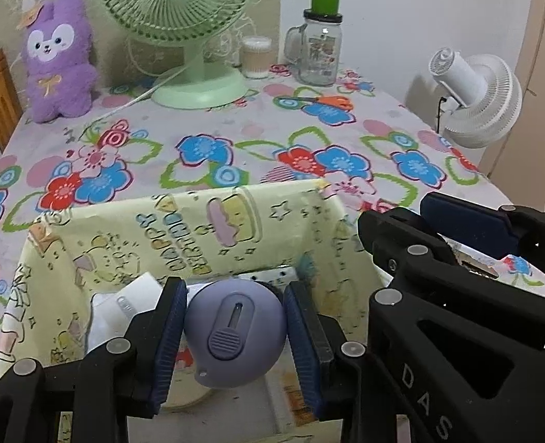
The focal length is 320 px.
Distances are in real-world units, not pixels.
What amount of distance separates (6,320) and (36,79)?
18.01 inches

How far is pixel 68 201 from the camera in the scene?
30.5 cm

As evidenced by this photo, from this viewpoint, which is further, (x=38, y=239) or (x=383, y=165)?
(x=383, y=165)

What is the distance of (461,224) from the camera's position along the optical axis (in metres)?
0.12

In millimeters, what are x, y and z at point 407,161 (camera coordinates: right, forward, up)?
(189, 409, 80)

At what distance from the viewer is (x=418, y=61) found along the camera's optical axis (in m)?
0.77

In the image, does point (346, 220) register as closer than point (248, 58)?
Yes

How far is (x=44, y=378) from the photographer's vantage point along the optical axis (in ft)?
0.19

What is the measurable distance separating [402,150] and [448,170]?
7.6 cm

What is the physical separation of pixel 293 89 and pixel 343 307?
459 mm

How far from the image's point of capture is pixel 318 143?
0.42 metres

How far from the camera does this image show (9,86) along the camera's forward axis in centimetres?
40.0

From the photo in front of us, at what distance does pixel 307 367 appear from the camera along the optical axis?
0.08 meters

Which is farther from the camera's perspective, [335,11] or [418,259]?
[335,11]

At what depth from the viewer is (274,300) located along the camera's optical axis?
4.61 inches

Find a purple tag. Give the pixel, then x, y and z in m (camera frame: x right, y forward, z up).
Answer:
(235,332), at (-0.012, 0.106, -0.039)

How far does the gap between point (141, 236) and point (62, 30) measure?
43.7cm

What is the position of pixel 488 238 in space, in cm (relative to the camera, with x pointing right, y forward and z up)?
(9.0, 10.9, -0.8)
